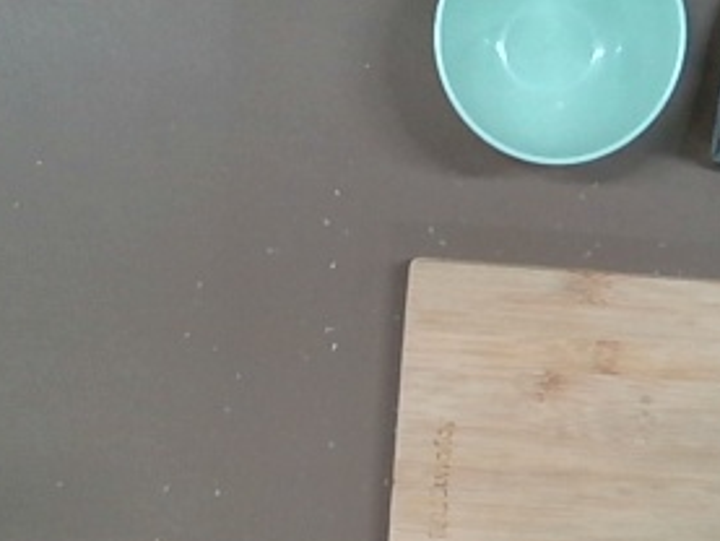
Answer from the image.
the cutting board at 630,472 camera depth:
21.3 in
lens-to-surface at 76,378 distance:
22.6 in
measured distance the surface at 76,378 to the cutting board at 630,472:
12.4 in
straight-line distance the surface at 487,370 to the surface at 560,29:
7.2 in
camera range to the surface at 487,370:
21.3 in
